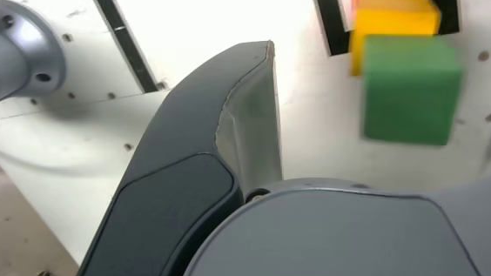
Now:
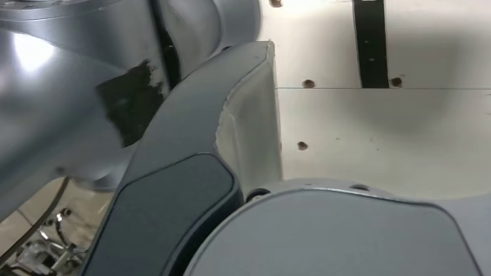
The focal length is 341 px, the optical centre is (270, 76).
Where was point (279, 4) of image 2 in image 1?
[70, 40]
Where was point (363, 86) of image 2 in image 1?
[144, 92]
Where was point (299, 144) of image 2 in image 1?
[125, 146]
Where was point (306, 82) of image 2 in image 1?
[108, 94]
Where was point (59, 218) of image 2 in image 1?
out of view
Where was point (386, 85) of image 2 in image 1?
[156, 89]
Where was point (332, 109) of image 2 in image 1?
[133, 113]
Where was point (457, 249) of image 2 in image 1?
on the gripper
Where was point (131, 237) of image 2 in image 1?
on the gripper
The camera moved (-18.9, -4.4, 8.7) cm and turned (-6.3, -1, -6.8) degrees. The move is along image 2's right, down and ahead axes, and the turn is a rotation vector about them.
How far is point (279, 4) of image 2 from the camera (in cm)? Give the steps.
Match in image 1: (70, 40)
Lens distortion: small
Without the rotation = (70, 40) rotated by (6.3, 1, 6.8) degrees = (82, -21)
Shift in x = 82 − 279 = -197 px
Pixels from centre = 82 − 270 = -188 px
Depth = (focal length × move right − pixels from centre × move ahead) ÷ shift = (341 × (-18.9) − (-188) × 8.7) ÷ (-197) = (-6444.9 − (-1635.6)) ÷ (-197) = -4809.3 ÷ (-197) = 24.4 cm
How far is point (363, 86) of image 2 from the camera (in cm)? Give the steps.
Match in image 1: (144, 92)
Lens distortion: small
Without the rotation = (144, 92) rotated by (6.3, 1, 6.8) degrees = (152, 40)
Shift in x = 152 − 363 = -211 px
Pixels from centre = 152 − 270 = -118 px
Depth = (focal length × move right − pixels from centre × move ahead) ÷ shift = (341 × (-18.9) − (-118) × 8.7) ÷ (-211) = (-6444.9 − (-1026.6)) ÷ (-211) = -5418.3 ÷ (-211) = 25.7 cm
